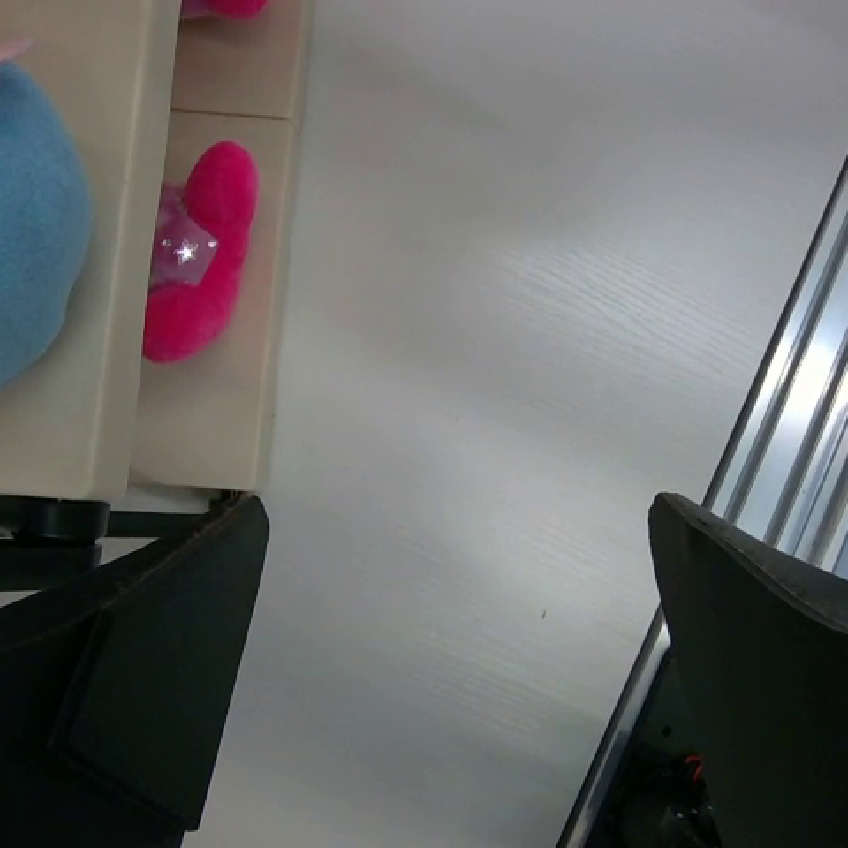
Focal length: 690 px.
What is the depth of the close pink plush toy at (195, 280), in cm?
34.5
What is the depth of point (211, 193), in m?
0.348
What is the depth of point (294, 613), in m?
0.423
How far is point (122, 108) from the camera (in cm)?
21.0
